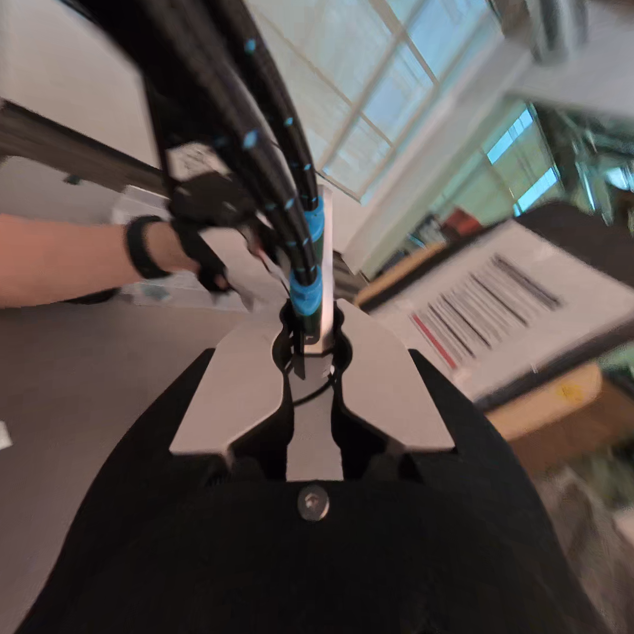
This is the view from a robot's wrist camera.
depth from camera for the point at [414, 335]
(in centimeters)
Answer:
Around 47 centimeters.
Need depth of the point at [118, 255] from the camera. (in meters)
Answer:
0.27 meters or so.
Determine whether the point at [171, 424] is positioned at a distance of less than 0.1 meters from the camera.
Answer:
yes
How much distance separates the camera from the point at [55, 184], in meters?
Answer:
It's 0.52 meters away.
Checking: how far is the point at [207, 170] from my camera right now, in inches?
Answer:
The camera is 9 inches from the point at [207, 170].
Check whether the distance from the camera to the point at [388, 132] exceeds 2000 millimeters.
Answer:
yes
